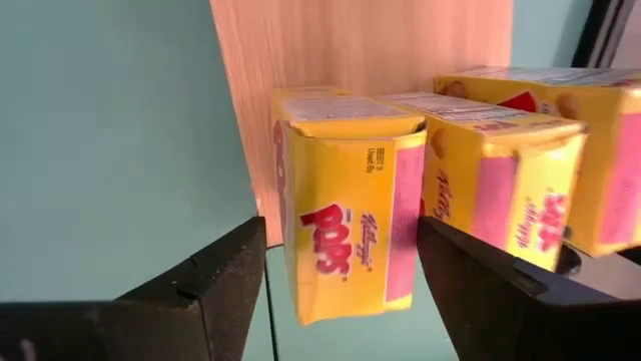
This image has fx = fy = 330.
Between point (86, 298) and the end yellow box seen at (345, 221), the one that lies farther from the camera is point (86, 298).
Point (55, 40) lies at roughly 20.2 cm from the camera.
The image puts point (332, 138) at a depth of 9.3 cm.
